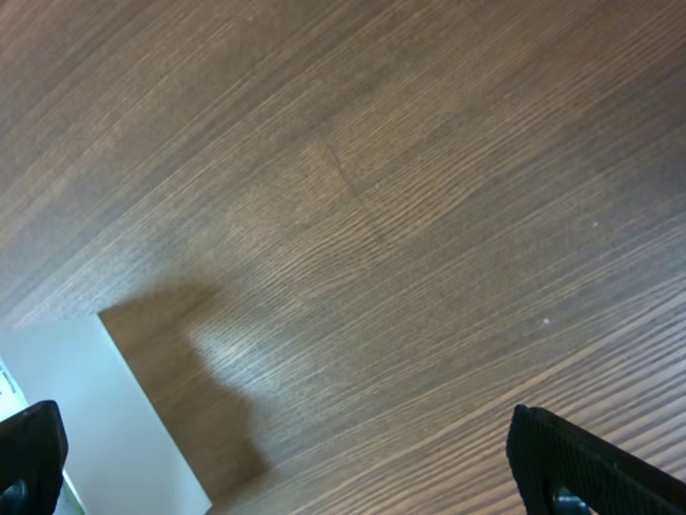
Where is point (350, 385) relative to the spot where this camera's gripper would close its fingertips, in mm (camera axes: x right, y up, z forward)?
(14, -58, 242)

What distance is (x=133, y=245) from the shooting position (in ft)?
1.202

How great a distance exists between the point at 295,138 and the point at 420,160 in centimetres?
9.3

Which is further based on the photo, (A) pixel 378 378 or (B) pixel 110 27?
(B) pixel 110 27

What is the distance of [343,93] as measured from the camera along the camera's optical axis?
1.098 feet

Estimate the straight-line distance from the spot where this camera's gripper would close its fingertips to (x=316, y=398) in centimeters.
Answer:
25.7

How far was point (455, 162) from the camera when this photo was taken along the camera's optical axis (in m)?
0.322

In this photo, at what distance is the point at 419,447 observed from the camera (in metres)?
0.329

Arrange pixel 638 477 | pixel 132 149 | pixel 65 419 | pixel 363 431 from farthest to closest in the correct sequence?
pixel 132 149 → pixel 363 431 → pixel 65 419 → pixel 638 477

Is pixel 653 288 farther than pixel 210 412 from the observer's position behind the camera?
No

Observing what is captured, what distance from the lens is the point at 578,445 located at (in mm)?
78

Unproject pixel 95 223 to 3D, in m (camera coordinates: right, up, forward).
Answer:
(-0.210, 0.028, 0.373)

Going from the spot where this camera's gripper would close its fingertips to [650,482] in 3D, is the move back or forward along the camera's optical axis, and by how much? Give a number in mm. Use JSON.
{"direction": "back", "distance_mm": 28}

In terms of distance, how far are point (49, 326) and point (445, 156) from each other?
0.310m

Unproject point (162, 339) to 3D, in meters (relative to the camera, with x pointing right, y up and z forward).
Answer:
(-0.146, -0.066, 0.363)

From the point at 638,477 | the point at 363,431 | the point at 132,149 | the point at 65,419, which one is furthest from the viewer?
the point at 132,149

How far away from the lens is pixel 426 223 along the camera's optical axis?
0.326 m

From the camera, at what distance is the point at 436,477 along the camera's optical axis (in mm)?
327

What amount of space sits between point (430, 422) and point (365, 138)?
0.670ft

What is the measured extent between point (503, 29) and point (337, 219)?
0.547 ft

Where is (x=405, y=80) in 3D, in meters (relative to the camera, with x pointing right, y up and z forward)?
(0.043, 0.123, 0.327)

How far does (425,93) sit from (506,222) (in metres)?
0.104

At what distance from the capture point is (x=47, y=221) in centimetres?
38.1

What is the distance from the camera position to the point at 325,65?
0.337m

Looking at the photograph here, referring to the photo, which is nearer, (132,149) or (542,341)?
(542,341)

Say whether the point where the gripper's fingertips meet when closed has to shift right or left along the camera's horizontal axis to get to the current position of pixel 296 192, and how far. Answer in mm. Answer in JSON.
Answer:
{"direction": "left", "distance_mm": 26}

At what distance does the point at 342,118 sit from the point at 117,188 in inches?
7.63
